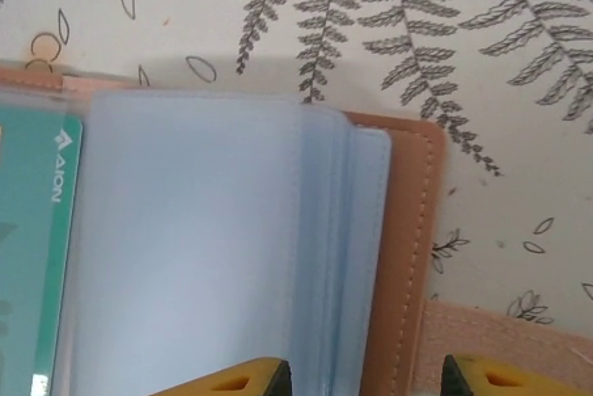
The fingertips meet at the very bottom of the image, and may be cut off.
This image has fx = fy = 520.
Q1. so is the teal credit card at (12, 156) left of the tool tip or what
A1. yes

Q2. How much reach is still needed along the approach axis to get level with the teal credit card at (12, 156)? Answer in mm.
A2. That'd be 55 mm.

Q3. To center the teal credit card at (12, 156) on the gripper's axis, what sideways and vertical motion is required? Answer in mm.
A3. Move 92 mm left and 22 mm up.

